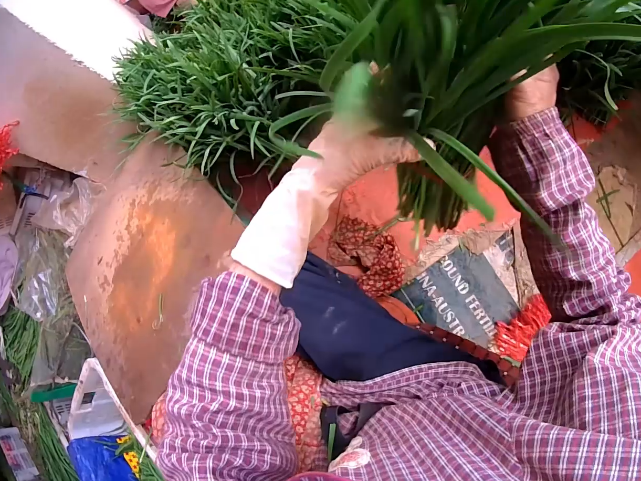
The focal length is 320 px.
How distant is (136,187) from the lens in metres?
0.56

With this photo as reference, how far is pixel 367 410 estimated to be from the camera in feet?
1.15

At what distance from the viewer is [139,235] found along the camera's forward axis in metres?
0.53

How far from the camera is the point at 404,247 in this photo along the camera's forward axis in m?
0.72

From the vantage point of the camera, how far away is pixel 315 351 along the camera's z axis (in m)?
0.42

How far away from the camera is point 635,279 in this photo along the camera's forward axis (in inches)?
20.40

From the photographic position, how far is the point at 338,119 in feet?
0.88

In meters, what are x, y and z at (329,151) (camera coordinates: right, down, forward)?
(0.005, -0.071, 0.254)

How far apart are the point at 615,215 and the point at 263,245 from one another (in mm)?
842

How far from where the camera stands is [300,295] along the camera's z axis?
17.85 inches

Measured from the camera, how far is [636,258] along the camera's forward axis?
0.52 metres

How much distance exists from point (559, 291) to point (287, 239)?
0.27 m

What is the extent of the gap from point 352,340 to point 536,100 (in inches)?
13.98

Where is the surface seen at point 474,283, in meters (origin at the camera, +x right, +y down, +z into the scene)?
(0.352, 0.098, 0.679)

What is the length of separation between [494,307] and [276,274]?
60.3 centimetres

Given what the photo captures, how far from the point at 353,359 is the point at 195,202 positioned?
34.5 cm

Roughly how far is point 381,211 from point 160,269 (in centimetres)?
51.9

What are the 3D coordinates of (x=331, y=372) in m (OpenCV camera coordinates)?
(0.010, 0.180, 0.420)
